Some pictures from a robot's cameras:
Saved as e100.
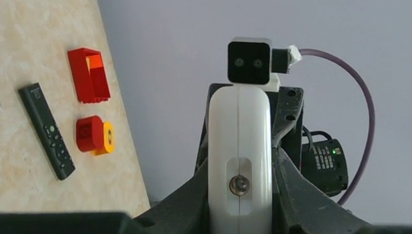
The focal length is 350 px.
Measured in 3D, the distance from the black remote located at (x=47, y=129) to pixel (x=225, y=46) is 46.4 cm.
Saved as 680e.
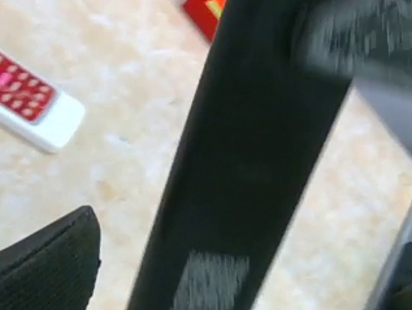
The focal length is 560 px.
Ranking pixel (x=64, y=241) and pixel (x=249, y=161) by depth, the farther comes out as pixel (x=249, y=161).
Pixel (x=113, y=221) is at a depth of 48.3 cm.
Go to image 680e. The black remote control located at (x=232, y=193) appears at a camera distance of 15.2 cm.
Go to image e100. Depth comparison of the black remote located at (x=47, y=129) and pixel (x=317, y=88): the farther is pixel (x=317, y=88).
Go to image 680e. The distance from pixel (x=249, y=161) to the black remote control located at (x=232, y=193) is 1.1 cm.
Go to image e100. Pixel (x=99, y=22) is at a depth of 83.8 cm.
